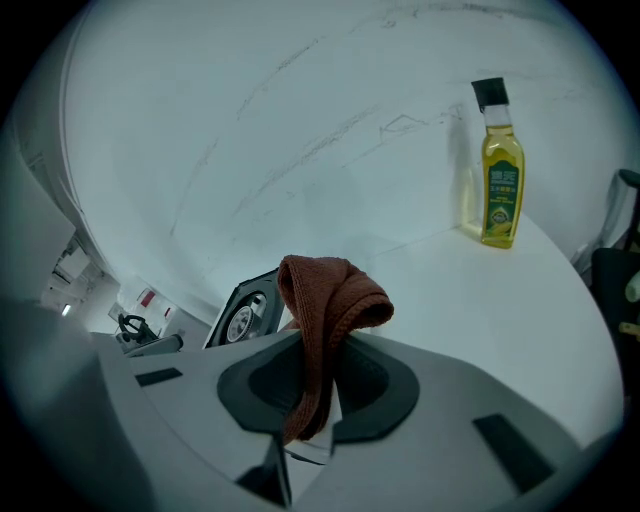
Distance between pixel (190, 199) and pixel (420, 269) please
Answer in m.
0.447 m.
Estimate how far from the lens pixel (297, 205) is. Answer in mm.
231 mm.
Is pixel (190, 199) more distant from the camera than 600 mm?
No.
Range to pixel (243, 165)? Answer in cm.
19.3 cm.
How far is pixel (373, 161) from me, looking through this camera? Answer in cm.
17.0 cm.
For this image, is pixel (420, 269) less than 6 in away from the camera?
No.
